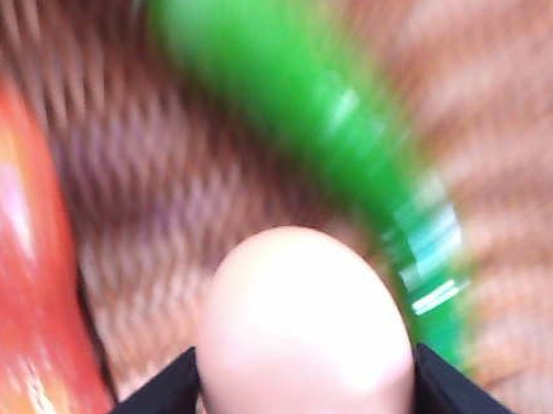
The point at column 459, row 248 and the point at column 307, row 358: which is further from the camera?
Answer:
point at column 459, row 248
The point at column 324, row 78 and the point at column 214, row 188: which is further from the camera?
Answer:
point at column 214, row 188
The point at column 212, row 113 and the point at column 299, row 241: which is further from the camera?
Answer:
point at column 212, row 113
